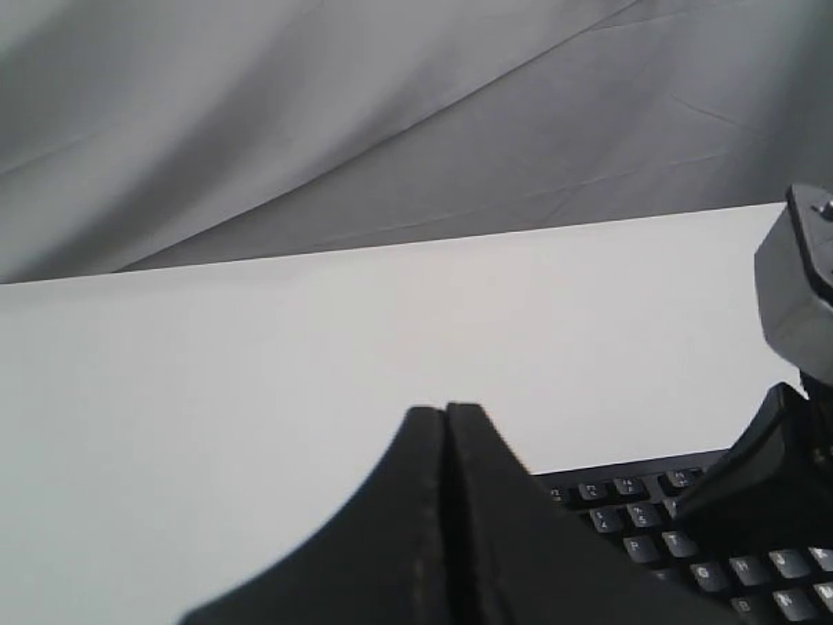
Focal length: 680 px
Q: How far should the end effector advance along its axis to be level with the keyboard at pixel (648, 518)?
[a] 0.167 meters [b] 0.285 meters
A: [a] 0.167 meters
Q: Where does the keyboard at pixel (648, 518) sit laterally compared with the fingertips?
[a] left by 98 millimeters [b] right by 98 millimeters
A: [b] right by 98 millimeters
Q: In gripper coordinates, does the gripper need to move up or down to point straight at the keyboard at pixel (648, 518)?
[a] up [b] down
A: [b] down
